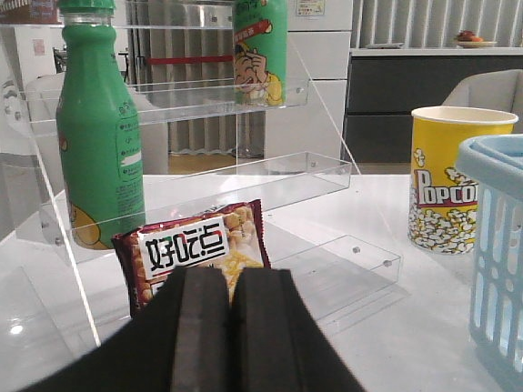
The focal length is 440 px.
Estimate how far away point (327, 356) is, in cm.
8.0
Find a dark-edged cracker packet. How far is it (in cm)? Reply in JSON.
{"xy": [196, 250], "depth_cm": 37.5}
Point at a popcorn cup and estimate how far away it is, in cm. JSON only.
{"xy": [446, 191], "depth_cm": 55.6}
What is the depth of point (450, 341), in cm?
42.3
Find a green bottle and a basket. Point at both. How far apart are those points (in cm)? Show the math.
Green bottle: at (103, 146), depth ~ 35.5 cm
Basket: at (496, 236), depth ~ 35.0 cm
Difference across the image ~ 31.6 cm
Depth difference = 35.5 - 35.0 = 0.5 cm
Straight-line distance = sqrt(difference across the image**2 + depth difference**2) = sqrt(31.6**2 + 0.5**2) = 31.6 cm
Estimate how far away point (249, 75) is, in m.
0.53
